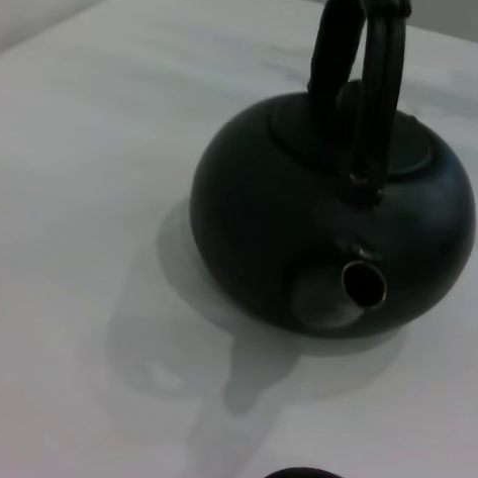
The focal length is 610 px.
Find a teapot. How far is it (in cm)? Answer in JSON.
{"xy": [333, 225], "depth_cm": 24.0}
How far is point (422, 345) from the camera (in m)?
0.297
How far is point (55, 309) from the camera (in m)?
0.294
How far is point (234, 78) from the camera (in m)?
0.510
